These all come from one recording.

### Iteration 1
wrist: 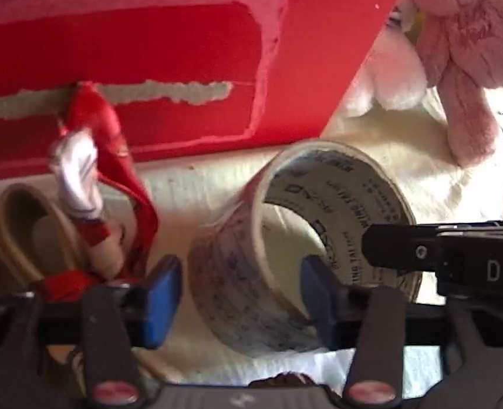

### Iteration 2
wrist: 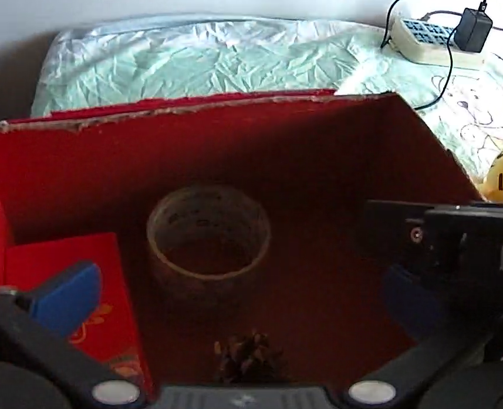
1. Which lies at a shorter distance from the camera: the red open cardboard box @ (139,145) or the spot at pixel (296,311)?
That's the red open cardboard box @ (139,145).
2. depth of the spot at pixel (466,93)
Depth: 566 mm.
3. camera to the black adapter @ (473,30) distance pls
About 558 mm.
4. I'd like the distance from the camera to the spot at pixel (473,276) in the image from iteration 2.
About 84 mm from the camera.
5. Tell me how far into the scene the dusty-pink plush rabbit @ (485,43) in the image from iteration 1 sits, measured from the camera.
The depth is 228 mm.
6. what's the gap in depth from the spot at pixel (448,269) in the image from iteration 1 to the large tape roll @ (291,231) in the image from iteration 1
It's 104 mm deeper.
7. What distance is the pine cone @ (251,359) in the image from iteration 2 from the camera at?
That's 226 mm.
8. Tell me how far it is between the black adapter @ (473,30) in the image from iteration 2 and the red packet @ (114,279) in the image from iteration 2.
Roughly 598 mm.
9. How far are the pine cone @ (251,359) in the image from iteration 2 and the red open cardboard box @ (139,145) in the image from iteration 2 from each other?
About 139 mm, straight-line.
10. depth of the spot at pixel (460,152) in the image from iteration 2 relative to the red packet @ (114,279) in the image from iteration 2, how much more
It's 213 mm farther away.
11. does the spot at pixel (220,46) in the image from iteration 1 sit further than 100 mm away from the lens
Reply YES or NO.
YES
